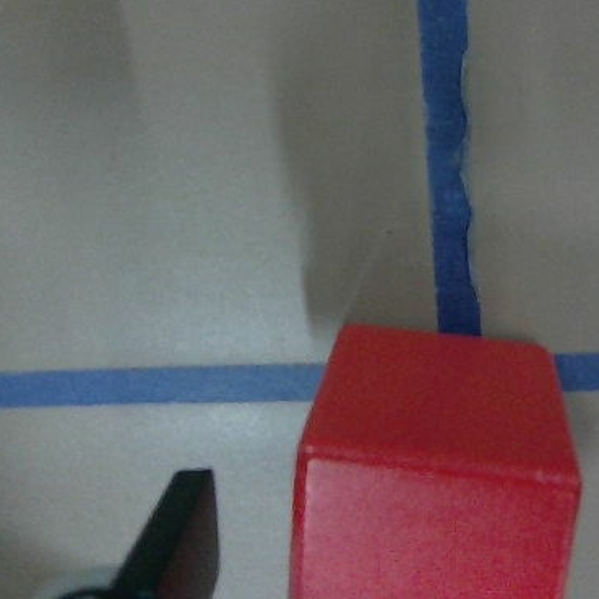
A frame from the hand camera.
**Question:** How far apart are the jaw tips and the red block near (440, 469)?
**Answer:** ~3.4 cm.

